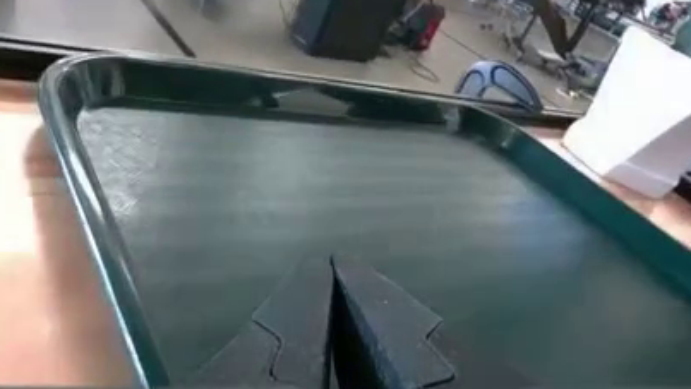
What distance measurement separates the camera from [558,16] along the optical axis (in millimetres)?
5232

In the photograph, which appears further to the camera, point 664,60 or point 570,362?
point 664,60

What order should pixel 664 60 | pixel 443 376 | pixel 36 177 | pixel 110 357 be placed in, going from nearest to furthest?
pixel 443 376 → pixel 110 357 → pixel 36 177 → pixel 664 60

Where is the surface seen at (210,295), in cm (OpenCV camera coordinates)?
(-5.7, 4.2, 22.7)

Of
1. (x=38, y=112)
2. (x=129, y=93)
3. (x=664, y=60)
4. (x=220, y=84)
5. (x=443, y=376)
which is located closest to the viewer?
(x=443, y=376)

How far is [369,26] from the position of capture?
3.888 meters

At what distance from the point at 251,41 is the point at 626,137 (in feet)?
10.157

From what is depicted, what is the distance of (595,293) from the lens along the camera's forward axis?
384 millimetres

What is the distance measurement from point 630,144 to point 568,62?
5.373 metres

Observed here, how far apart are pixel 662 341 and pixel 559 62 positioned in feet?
18.603

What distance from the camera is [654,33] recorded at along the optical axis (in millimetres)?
614

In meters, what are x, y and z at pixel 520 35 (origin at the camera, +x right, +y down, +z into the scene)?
(1.725, -1.594, 5.725)

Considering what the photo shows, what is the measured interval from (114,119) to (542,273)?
0.285 m

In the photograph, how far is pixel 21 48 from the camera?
29.5 centimetres

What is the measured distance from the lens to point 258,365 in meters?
0.064

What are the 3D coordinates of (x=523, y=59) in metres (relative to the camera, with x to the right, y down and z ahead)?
(1.729, -1.332, 5.641)

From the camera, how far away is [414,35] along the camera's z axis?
4929mm

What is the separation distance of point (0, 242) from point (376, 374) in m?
0.187

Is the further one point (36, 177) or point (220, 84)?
point (220, 84)

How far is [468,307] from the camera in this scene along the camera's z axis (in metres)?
0.305

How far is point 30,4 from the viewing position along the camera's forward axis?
2568 millimetres

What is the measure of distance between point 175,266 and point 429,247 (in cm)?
16.3
